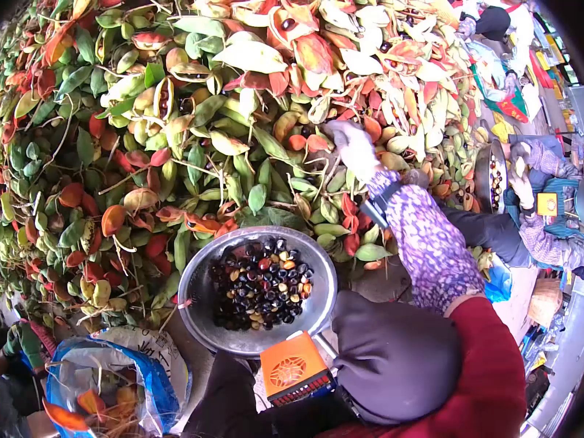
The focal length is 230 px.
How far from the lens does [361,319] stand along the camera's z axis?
27.2cm

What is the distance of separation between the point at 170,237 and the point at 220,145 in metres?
0.25

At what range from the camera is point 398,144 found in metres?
0.50

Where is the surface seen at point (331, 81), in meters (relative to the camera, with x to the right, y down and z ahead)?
(0.075, -0.253, 0.352)

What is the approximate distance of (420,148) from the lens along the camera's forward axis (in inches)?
19.31

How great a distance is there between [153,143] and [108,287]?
32.4 centimetres

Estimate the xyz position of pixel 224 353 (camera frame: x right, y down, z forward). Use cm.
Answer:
(-15.8, 32.0, 44.7)

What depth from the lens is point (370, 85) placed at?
0.42 m

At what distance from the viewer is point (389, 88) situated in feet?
1.35

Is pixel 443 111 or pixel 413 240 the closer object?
pixel 413 240

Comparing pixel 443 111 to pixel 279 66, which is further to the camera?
pixel 443 111

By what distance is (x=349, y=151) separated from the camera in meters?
0.41

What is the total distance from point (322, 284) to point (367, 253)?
133 millimetres

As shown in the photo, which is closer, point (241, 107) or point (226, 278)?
point (241, 107)

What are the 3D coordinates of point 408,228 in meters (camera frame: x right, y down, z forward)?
(0.198, 0.014, 0.343)

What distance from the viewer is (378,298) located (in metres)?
0.67

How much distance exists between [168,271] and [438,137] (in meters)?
0.78

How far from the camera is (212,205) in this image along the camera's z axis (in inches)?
19.54

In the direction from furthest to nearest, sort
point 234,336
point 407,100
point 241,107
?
point 234,336 → point 407,100 → point 241,107

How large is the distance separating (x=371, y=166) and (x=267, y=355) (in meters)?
0.38

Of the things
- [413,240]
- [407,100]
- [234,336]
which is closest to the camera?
[413,240]

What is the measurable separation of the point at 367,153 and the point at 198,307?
0.49m

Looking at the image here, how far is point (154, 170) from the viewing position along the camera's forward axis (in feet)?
1.29
